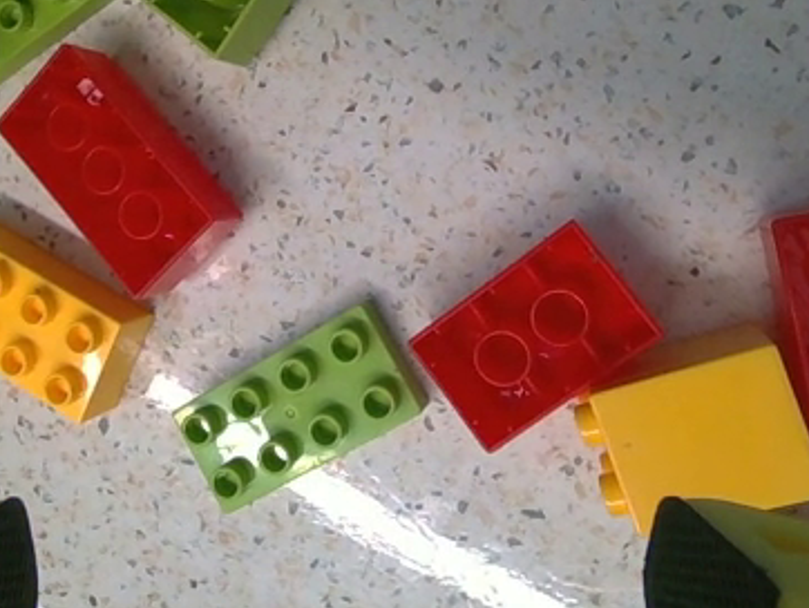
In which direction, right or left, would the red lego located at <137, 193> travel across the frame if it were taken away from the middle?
Left
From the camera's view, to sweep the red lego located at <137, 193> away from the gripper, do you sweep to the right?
No
